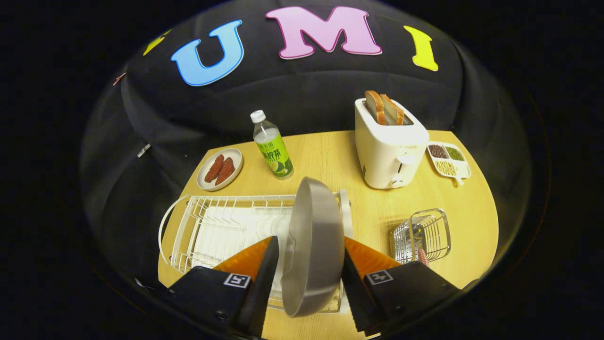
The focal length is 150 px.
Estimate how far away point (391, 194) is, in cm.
31.9
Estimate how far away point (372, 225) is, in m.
0.28
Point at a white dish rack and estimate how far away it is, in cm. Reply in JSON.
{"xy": [226, 231], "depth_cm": 32.3}
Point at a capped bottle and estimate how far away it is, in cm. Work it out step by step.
Position in the image: (273, 146)
Opposite edges: (259, 150), (281, 137)
Size in the image = √((281 - 259)² + (150 - 137)²) = 26 px
True size ≈ 5.6 cm
Depth = focal length × true size / size in the image = 150 × 5.6 / 26 = 32.3 cm
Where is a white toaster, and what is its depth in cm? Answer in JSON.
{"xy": [390, 146], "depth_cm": 22.6}
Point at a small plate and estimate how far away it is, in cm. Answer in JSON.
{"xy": [220, 169], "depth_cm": 47.3}
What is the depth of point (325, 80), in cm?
41.6
